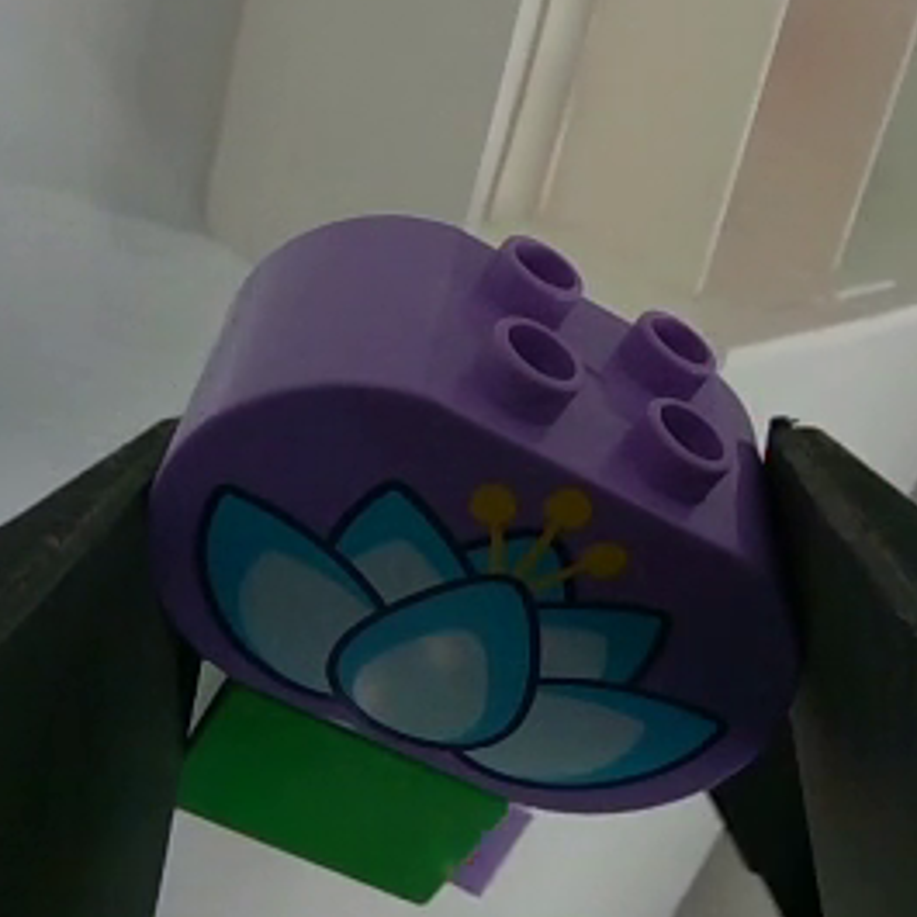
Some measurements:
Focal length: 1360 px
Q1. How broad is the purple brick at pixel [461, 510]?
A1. approx. 5.7 centimeters

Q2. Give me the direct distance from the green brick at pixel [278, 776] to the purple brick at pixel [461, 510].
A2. approx. 4.0 centimeters

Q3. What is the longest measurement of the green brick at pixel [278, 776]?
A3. approx. 3.0 centimeters

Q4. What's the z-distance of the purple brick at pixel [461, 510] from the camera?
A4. approx. 11.5 centimeters

